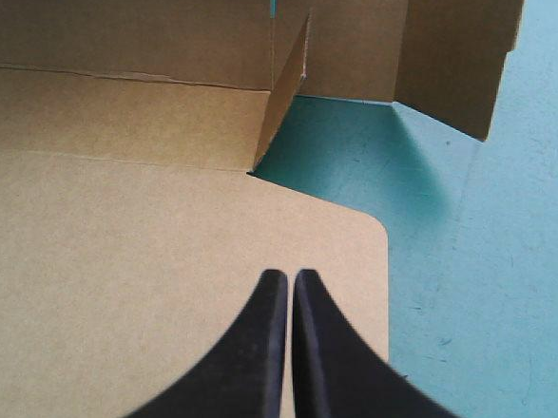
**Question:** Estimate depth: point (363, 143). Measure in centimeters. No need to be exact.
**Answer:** 35 centimeters

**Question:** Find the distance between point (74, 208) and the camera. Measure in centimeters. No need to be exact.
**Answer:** 32 centimeters

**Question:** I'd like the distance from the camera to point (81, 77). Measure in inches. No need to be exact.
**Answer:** 16 inches

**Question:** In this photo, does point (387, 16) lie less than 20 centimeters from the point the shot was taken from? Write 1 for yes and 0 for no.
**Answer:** 0

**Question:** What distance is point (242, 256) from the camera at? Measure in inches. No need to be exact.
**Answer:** 12 inches

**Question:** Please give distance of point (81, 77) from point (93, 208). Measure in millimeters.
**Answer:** 143 millimeters

